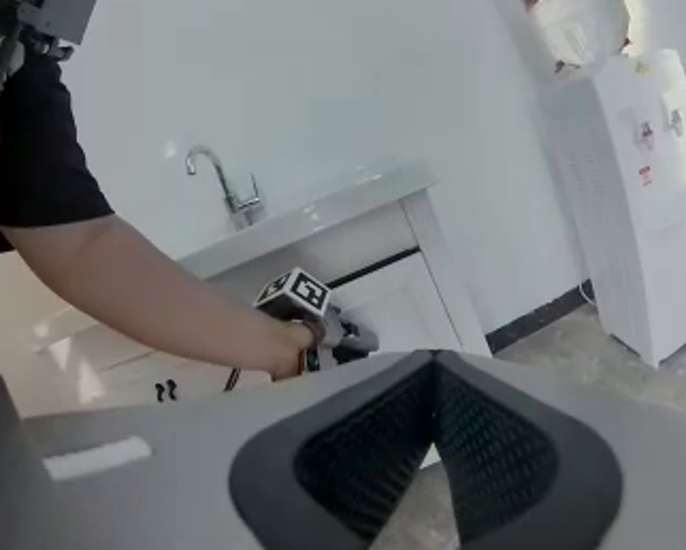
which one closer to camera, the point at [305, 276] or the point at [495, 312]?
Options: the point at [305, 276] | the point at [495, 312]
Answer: the point at [305, 276]
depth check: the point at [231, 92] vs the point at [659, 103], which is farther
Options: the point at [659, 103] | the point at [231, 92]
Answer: the point at [231, 92]
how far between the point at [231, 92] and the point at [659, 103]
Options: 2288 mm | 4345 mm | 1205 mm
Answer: 1205 mm
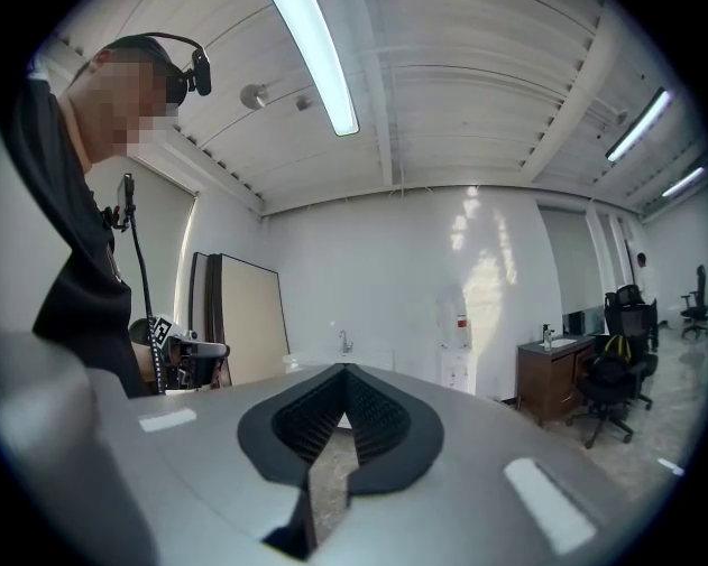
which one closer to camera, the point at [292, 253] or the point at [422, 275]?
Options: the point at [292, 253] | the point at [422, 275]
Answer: the point at [422, 275]
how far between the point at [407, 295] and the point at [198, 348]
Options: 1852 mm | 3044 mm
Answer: 1852 mm
